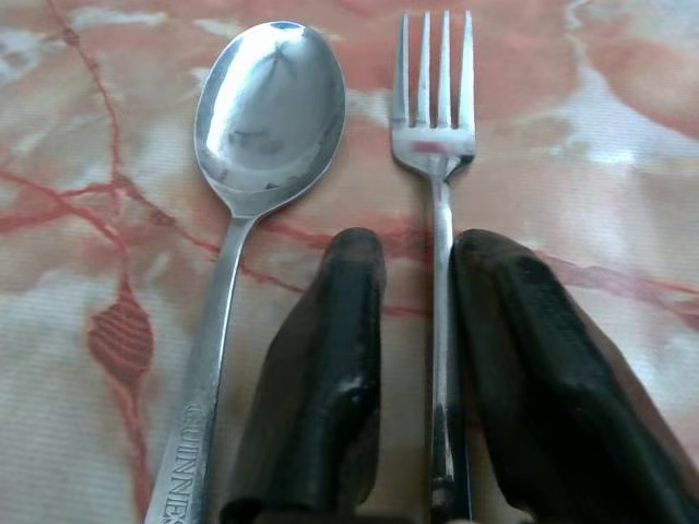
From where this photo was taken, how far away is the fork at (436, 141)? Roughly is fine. About 124 millimeters
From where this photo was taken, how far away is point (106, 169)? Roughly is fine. About 130 millimeters
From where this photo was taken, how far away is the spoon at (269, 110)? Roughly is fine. About 114 millimeters
